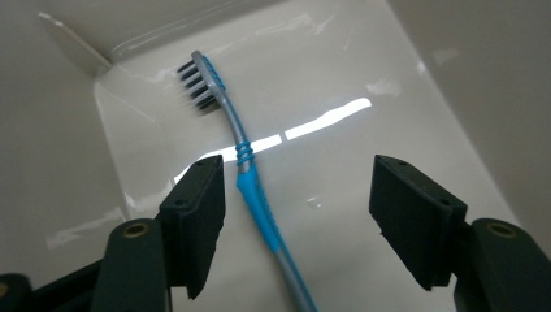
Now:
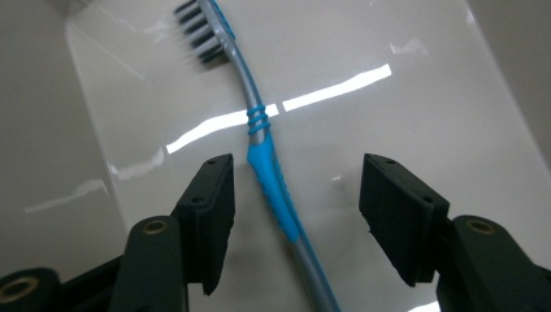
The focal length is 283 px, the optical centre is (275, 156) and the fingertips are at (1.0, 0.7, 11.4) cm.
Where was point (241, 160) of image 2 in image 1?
[231, 188]
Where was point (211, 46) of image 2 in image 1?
[206, 96]
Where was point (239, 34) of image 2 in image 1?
[229, 85]
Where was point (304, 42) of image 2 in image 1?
[283, 88]
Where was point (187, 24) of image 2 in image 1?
[187, 80]
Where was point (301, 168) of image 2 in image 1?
[282, 191]
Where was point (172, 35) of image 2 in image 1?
[175, 88]
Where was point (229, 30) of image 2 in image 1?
[220, 83]
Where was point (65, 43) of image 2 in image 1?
[93, 99]
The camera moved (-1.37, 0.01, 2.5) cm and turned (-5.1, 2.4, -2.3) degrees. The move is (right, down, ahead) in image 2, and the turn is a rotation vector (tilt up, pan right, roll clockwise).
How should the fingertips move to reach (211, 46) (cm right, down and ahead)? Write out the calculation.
Match in image 1: (206, 96)
Lens distortion: small
With the camera's turn undone = (206, 96) rotated by (5.1, -2.4, 2.3) degrees = (195, 65)
Disparity in y = 65 - 46 = 19 px
Pixels from centre = 65 - 156 = -91 px
Depth = (focal length × move down - pixels from centre × move ahead) / disparity = (283 × 0.01 - (-91) × 2.5) / 19 = (2.83 - (-227.5)) / 19 = 230.33 / 19 = 12.1 cm
Right of the camera = (x - centre x) × depth / focal length = (211 - 275) × 12.1 / 283 = -2.7 cm
Down from the camera = (y - centre y) × depth / focal length = (46 - 156) × 12.1 / 283 = -4.7 cm
From the fingertips = (right, down, depth) - fingertips = (-2.7, -4.7, 12.1) - (1.0, 0.7, 11.4) = (-3.7, -5.4, 0.7) cm
If I closed now, would that point be between the fingertips? no
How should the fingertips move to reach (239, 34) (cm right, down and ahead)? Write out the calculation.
Match in image 1: (229, 85)
Lens distortion: small
With the camera's turn undone = (229, 85) rotated by (5.1, -2.4, 2.3) degrees = (219, 55)
Disparity in y = 55 - 34 = 21 px
Pixels from centre = 55 - 156 = -101 px
Depth = (focal length × move down - pixels from centre × move ahead) / disparity = (283 × 0.01 - (-101) × 2.5) / 21 = (2.83 - (-252.5)) / 21 = 255.33 / 21 = 12.2 cm
Right of the camera = (x - centre x) × depth / focal length = (239 - 275) × 12.2 / 283 = -1.6 cm
Down from the camera = (y - centre y) × depth / focal length = (34 - 156) × 12.2 / 283 = -5.3 cm
From the fingertips = (right, down, depth) - fingertips = (-1.6, -5.3, 12.2) - (1.0, 0.7, 11.4) = (-2.6, -6.0, 0.8) cm
If I closed now, would that point be between the fingertips? no
